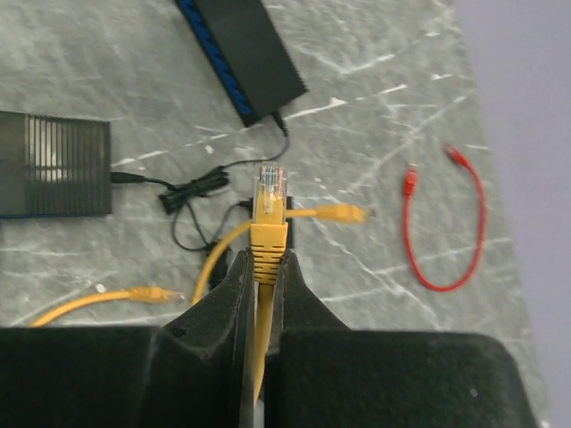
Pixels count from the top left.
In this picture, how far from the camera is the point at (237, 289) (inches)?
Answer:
4.0
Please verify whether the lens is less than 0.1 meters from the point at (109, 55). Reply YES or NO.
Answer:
NO
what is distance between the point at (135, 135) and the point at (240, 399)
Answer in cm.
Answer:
27.8
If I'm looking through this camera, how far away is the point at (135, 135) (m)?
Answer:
0.305
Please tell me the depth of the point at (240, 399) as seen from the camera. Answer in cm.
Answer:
6.9
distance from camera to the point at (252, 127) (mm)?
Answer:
365
